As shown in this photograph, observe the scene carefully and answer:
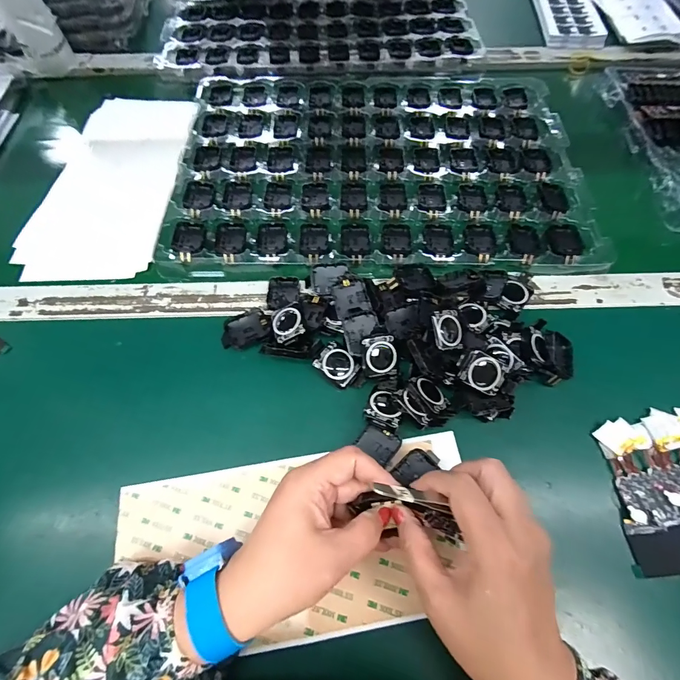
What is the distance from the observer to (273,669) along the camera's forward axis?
24.5 centimetres

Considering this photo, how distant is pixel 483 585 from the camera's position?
0.189 meters

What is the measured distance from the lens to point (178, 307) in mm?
375

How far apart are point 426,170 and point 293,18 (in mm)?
400

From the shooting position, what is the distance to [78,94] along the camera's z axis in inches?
24.65

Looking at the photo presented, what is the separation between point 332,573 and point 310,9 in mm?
805

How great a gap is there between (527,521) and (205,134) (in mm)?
545

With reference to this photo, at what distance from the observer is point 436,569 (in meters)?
0.207

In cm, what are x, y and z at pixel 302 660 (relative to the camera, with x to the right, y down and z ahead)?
(-2.6, 22.1, 25.0)

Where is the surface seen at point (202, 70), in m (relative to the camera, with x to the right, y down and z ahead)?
(-0.203, -0.399, 0.538)

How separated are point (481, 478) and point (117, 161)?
1.945 feet

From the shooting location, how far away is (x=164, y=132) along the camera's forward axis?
55.9 cm

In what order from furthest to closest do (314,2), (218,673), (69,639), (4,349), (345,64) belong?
(314,2)
(345,64)
(4,349)
(218,673)
(69,639)

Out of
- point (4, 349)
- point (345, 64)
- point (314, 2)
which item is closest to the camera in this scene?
point (4, 349)

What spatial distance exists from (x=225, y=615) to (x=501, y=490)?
16.8 centimetres

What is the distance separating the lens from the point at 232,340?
348 millimetres

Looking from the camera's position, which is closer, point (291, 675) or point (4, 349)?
point (291, 675)

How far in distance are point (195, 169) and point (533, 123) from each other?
453mm

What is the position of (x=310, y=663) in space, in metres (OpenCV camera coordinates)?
(-0.021, 0.224, 0.251)

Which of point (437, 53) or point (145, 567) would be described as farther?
point (437, 53)

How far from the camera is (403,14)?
0.605 metres

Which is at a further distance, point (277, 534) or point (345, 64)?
point (345, 64)

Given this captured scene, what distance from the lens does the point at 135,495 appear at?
29.7cm
